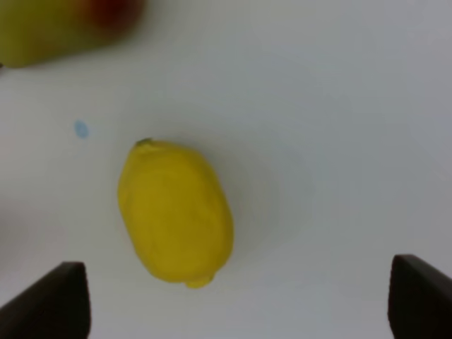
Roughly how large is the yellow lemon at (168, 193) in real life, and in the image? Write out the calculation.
Real size ≈ 9.0 cm
Edge pixels: (147, 139), (204, 285)
Apparent size = √((204 − 147)² + (285 − 139)²) = 157 px
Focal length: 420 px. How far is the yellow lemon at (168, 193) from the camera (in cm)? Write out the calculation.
Distance = focal length × real size ÷ apparent size = 420 × 9.0 ÷ 157 = 24.1 cm
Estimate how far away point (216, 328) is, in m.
0.284
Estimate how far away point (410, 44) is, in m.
0.317
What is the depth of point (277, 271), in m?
0.292
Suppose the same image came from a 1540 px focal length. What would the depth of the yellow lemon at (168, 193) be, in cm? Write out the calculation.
Distance = focal length × real size ÷ apparent size = 1540 × 9.0 ÷ 157 = 88.3 cm
